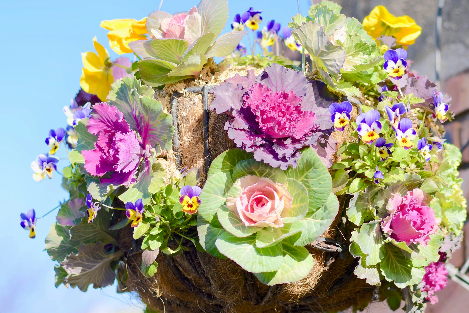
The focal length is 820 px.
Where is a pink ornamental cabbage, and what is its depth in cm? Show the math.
Pixel: (275, 115)
Endpoints: (214, 87), (327, 140)
Span in pixels = sqrt((327 - 214)^2 + (140 - 87)^2) = 125 px
True span: about 13.5 cm
Depth = focal length * true span / span in pixels = 820 * 13.5 / 125 = 88.6 cm
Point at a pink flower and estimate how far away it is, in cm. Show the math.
Pixel: (260, 202)
Endpoints: (226, 198), (290, 206)
Span in pixels = sqrt((290 - 226)^2 + (206 - 198)^2) = 64 px
True span: about 6.8 cm
Depth = focal length * true span / span in pixels = 820 * 6.8 / 64 = 87.1 cm
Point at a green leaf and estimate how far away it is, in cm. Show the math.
Pixel: (249, 253)
Endpoints: (215, 241), (281, 264)
Span in pixels = sqrt((281 - 215)^2 + (264 - 241)^2) = 70 px
True span: about 7.4 cm
Depth = focal length * true span / span in pixels = 820 * 7.4 / 70 = 86.7 cm
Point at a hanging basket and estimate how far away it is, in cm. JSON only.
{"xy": [225, 276], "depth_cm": 94.4}
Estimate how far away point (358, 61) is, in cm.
99.2
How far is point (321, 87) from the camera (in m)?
0.951
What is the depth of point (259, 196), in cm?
87.4
